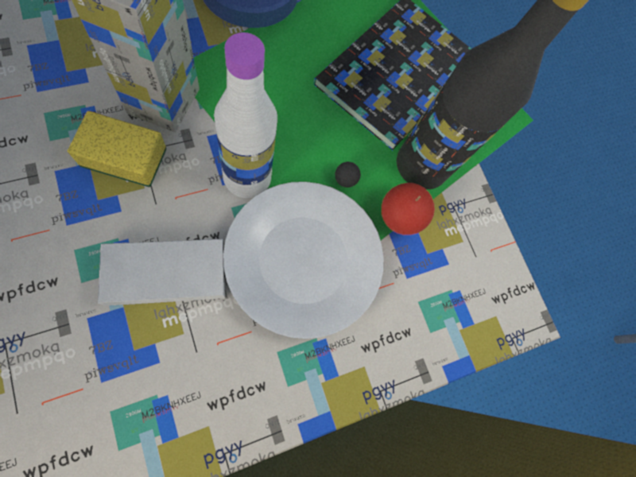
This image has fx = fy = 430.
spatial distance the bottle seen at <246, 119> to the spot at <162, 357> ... 27.4cm
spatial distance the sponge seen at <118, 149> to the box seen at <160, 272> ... 15.0cm
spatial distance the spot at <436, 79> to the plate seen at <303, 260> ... 32.8cm
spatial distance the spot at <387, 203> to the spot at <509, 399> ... 111.8cm
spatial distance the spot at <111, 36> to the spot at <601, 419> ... 164.9cm
